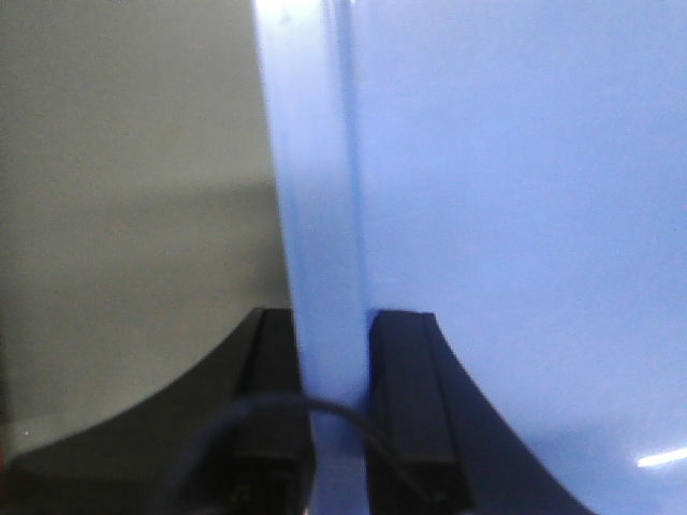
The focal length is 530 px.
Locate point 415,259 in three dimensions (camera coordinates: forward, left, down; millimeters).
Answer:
(140, -22, 6)

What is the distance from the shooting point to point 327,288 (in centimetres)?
9.1

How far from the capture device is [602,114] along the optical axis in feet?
0.442

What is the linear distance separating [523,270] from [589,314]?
23 mm

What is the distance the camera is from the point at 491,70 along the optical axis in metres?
0.131

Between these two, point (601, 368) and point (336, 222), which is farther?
point (601, 368)

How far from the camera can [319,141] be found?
0.085 metres

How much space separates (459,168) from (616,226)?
4.5cm

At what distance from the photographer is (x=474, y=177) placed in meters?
0.137

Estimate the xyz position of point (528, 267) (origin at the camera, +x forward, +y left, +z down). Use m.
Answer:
(0.142, -0.053, 0.008)

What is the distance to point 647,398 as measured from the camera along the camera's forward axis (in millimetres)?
155

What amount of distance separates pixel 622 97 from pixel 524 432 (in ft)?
0.317

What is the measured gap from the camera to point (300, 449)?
0.078 m

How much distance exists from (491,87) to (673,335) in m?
0.089

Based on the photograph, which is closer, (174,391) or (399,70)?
(174,391)

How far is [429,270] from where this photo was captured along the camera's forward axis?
14.0cm

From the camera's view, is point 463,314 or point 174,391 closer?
point 174,391
